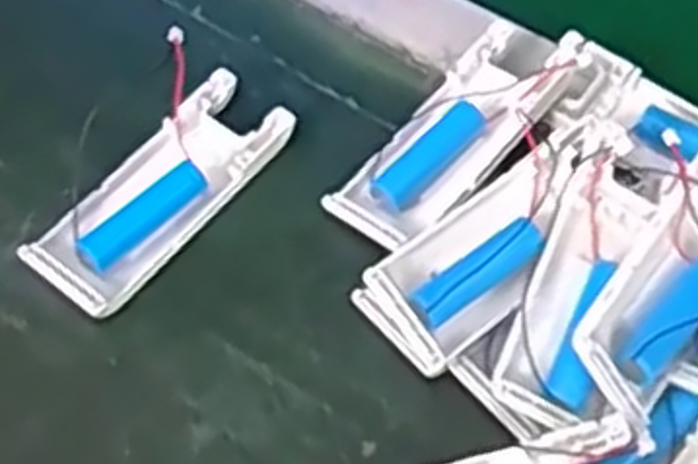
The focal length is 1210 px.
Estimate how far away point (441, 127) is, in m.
0.44
